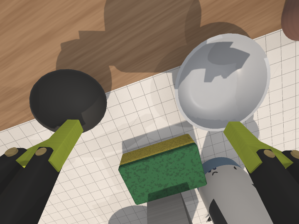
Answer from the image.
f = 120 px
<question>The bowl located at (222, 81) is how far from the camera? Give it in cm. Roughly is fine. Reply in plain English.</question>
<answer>Measured from the camera, the bowl is 13 centimetres away.</answer>
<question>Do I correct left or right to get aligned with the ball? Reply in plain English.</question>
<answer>The ball lies to the gripper's left.</answer>
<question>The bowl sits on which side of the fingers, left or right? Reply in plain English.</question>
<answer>The bowl is positioned to the gripper's right.</answer>
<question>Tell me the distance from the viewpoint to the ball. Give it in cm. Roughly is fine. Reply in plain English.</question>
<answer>The distance from the camera to the ball is 9 centimetres.</answer>
